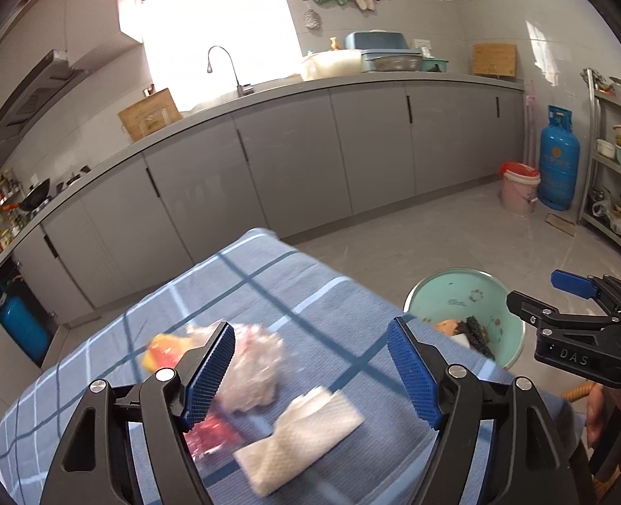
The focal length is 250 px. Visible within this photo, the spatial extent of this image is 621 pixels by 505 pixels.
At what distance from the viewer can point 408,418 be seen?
16.2cm

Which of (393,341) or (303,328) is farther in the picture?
(303,328)

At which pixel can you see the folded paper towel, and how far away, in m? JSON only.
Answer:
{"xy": [299, 440], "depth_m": 0.153}

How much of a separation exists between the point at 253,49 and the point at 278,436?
1.752 meters

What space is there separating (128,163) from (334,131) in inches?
36.92

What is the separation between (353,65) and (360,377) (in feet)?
3.993

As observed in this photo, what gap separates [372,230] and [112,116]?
1.786 meters

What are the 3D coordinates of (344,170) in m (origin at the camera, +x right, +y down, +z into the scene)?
(0.160, -0.392, 1.163)

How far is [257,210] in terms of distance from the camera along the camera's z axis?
1.156 metres

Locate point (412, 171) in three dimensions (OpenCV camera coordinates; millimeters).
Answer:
(555, -441, 1256)

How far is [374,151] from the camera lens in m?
1.146

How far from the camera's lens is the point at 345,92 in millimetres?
962

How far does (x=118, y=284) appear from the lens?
3.681 ft

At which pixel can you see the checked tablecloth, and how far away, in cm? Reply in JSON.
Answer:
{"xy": [270, 284], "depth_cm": 34.4}

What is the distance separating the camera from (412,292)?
396 millimetres

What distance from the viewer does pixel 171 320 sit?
321 millimetres

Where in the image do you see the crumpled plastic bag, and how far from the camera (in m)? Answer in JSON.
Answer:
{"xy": [250, 370], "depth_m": 0.191}

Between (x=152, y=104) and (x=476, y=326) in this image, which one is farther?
(x=152, y=104)

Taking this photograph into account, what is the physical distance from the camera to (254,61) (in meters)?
1.212

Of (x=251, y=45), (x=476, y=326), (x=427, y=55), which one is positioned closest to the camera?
(x=476, y=326)
